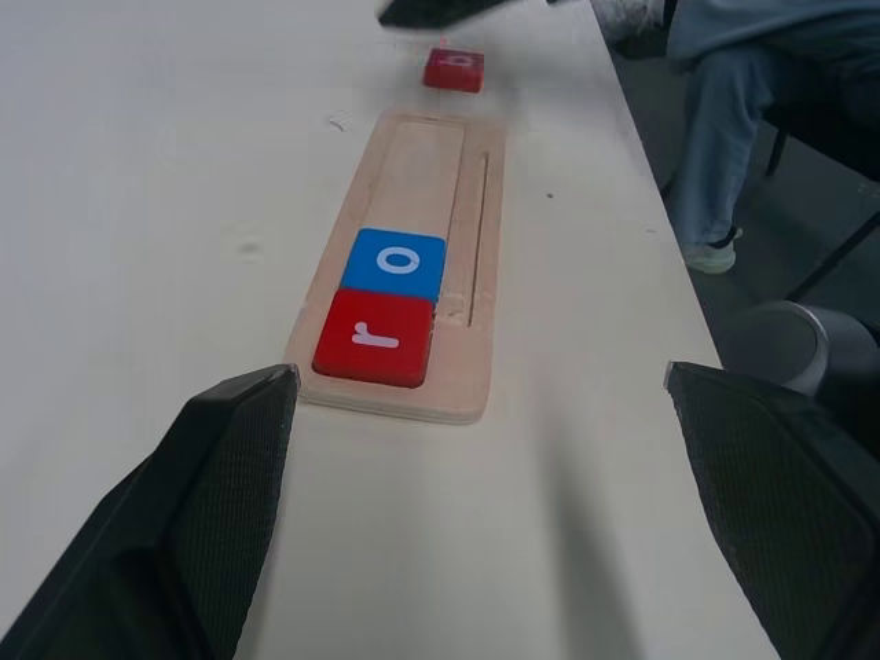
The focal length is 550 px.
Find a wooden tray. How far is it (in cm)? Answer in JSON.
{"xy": [429, 178], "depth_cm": 20.5}
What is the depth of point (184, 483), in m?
0.062
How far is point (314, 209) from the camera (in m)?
0.194
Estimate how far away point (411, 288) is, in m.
0.153
